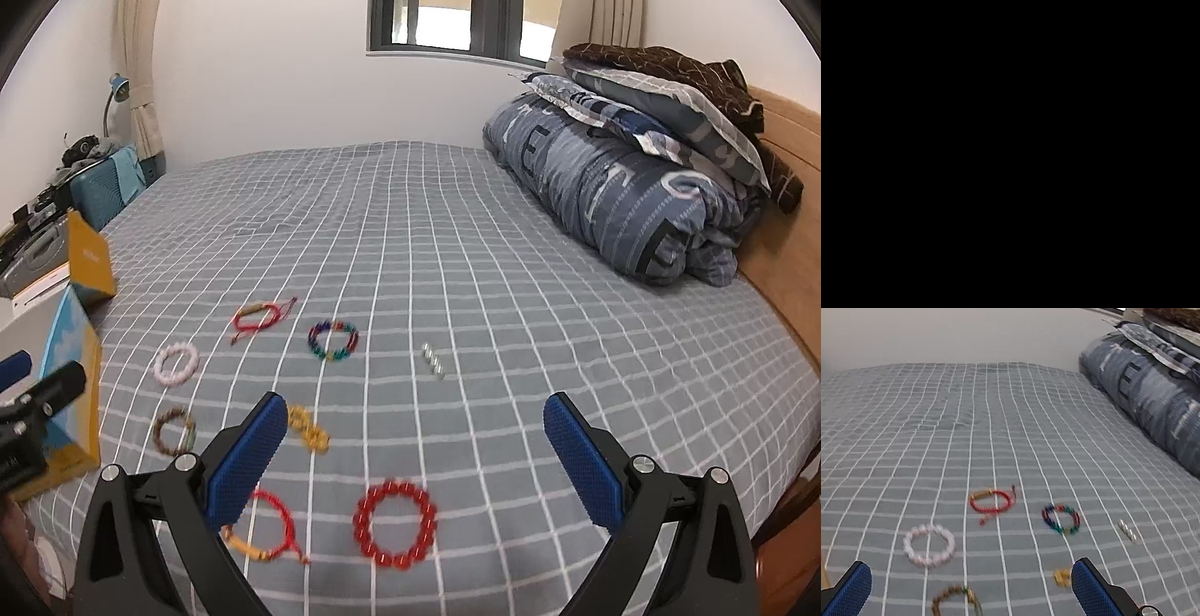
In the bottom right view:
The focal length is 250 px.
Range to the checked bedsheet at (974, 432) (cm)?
64.6cm
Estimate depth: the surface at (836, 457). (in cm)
47.7cm
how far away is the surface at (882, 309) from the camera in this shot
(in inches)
36.1in
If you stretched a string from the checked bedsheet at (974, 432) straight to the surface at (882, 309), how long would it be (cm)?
88.1cm
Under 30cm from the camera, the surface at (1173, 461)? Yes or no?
No
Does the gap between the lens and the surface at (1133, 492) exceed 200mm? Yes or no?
Yes
